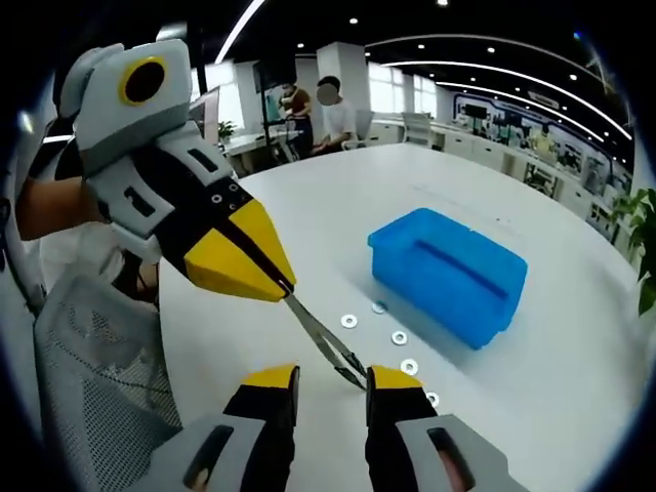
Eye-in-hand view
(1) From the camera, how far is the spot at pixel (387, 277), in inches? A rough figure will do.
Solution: 9 inches
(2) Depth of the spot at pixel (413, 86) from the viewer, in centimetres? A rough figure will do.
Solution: 381 centimetres
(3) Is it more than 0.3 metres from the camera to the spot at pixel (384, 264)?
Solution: no
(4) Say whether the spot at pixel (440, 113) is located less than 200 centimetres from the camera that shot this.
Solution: no
